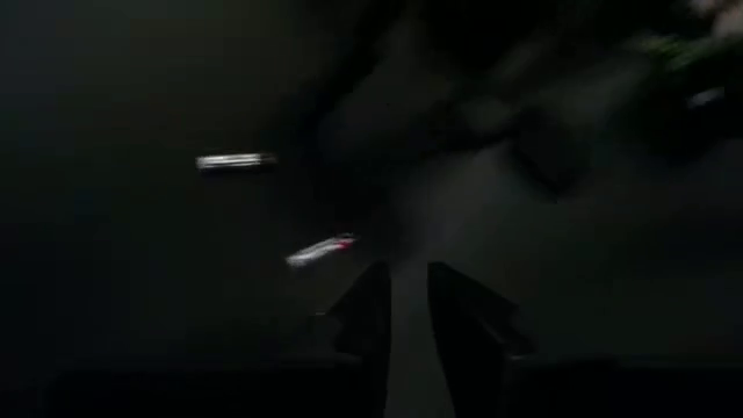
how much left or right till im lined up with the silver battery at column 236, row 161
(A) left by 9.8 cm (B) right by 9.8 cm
A
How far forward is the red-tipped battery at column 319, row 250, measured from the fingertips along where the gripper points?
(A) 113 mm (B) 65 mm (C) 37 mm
A
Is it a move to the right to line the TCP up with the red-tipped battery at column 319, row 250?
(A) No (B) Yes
A
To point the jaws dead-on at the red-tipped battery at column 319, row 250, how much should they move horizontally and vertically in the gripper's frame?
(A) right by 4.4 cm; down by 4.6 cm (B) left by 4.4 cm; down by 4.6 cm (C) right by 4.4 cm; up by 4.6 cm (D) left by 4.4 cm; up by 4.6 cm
B
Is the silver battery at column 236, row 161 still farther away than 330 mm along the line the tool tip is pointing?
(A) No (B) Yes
A
